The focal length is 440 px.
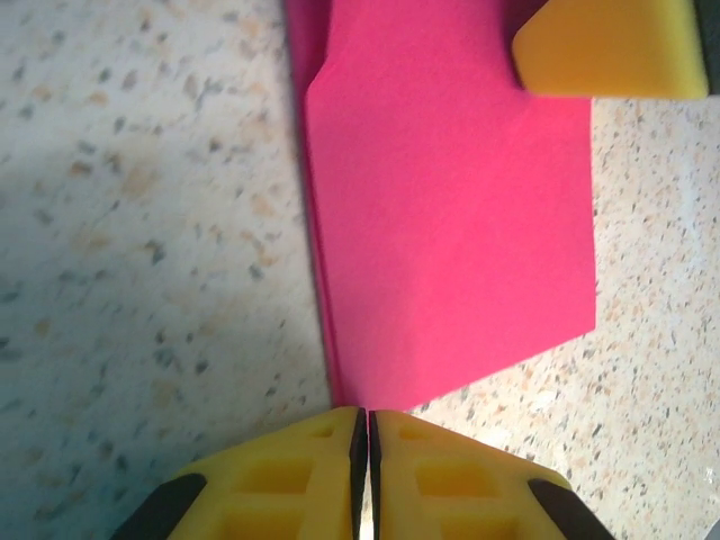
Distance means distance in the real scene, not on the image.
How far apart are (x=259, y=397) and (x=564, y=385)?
0.096 metres

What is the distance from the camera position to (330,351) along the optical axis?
8.9 centimetres

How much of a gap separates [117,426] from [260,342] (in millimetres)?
26

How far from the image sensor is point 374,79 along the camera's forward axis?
3.49 inches

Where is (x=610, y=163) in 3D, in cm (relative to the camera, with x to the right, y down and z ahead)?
(7.8, -3.3, 13.5)

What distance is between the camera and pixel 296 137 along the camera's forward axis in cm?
8.2

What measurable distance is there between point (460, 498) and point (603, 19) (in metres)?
0.091

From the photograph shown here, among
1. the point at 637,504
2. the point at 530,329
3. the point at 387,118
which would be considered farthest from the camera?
the point at 637,504

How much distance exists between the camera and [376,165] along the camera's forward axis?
9.1 cm

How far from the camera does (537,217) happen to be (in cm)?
11.9

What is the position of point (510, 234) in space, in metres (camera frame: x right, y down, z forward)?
(0.039, -0.009, 0.114)

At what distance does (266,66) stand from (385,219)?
0.037m

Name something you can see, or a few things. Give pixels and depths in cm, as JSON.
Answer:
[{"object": "paper", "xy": [450, 214], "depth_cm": 10.2}]

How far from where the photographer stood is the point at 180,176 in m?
0.072

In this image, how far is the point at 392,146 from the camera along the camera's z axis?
92mm

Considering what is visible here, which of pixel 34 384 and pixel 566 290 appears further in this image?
pixel 566 290

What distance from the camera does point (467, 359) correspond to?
0.110 metres

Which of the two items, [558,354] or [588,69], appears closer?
[588,69]
